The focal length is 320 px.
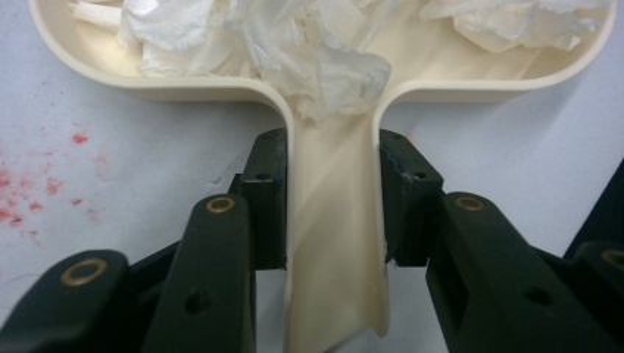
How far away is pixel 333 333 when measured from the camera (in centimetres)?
9.3

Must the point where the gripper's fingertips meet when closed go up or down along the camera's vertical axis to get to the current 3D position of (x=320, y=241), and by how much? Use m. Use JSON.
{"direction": "down", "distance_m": 0.025}

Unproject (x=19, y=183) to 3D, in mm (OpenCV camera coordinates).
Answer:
(-96, 2, 104)

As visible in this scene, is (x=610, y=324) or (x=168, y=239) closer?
(x=610, y=324)

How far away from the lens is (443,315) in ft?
0.22

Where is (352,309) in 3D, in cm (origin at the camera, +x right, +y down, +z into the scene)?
(1.2, 4.0, 9.6)

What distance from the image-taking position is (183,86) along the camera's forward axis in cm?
8.2

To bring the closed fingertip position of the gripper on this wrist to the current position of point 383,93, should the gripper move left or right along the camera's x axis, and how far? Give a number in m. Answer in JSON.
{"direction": "right", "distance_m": 0.018}

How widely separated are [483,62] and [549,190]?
5.3 cm

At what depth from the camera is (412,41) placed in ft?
0.33

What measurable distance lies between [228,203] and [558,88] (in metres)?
0.12

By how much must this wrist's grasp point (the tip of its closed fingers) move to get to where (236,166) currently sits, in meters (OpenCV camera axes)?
(-0.030, 0.001, 0.001)

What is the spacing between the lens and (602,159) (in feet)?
0.38

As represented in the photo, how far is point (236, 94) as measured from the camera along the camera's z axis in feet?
0.30

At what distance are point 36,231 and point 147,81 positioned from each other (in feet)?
0.22

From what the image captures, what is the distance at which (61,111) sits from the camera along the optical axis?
0.11 m

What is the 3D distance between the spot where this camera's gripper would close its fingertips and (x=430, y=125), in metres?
0.04

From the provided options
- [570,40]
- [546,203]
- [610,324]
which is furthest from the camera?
[546,203]

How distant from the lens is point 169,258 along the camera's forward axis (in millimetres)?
66

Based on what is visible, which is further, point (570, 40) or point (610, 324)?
point (570, 40)

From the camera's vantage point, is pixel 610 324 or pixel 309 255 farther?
pixel 309 255

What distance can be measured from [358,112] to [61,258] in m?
0.11

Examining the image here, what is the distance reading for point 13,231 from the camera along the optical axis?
0.10m

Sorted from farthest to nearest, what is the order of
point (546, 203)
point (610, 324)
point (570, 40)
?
point (546, 203)
point (570, 40)
point (610, 324)

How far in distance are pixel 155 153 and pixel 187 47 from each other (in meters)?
0.04

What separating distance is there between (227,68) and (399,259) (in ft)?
0.23

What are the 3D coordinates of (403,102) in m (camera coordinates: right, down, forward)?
(0.029, -0.024, 0.102)
